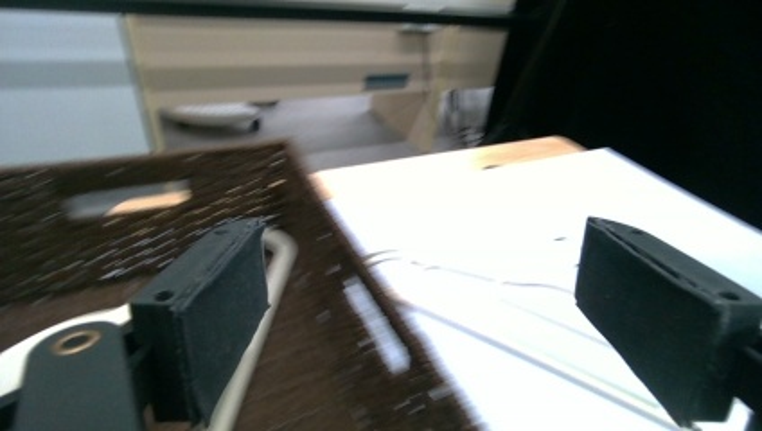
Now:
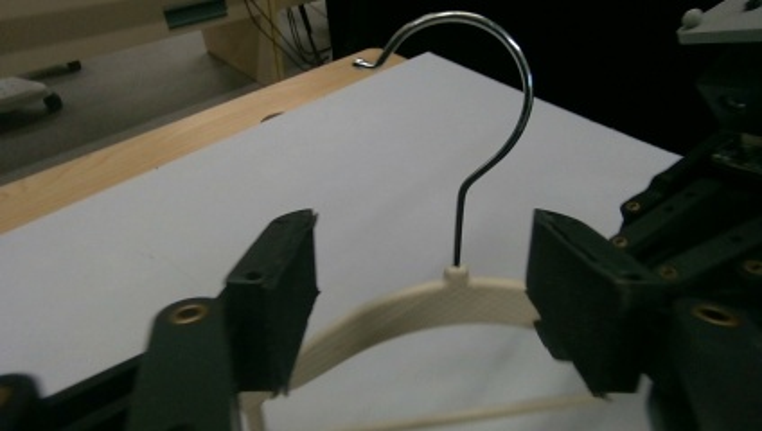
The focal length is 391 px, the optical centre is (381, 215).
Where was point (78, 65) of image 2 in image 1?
[276, 102]
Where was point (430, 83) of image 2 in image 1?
[607, 169]
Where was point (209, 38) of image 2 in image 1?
[375, 101]
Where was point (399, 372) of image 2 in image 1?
hidden
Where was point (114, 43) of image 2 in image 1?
[323, 92]
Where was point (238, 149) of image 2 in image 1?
[480, 180]
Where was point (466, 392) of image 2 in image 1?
hidden
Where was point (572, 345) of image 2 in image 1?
on the gripper
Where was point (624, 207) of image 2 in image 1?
moved
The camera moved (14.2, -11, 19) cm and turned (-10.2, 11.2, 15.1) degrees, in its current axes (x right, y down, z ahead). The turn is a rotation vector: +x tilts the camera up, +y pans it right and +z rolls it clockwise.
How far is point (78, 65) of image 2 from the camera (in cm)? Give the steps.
In image 1: (276, 102)
Lens distortion: small
With the camera's turn undone = (276, 102) rotated by (10.2, -11.2, -15.1) degrees = (137, 57)
Shift in x = 137 - 78 = 59 px
Pixels from centre = 137 - 381 = -244 px
Depth = (focal length * move right - pixels from centre * move ahead) / shift = (391 * 14.2 - (-244) * 19) / 59 = (5552.2 - (-4636)) / 59 = 10188.2 / 59 = 172.7 cm
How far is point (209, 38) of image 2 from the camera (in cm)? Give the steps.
In image 1: (375, 101)
Lens distortion: small
With the camera's turn undone = (375, 101) rotated by (10.2, -11.2, -15.1) degrees = (252, 33)
Shift in x = 252 - 209 = 43 px
Pixels from centre = 252 - 381 = -129 px
Depth = (focal length * move right - pixels from centre * move ahead) / shift = (391 * 14.2 - (-129) * 19) / 43 = (5552.2 - (-2451)) / 43 = 8003.2 / 43 = 186.1 cm
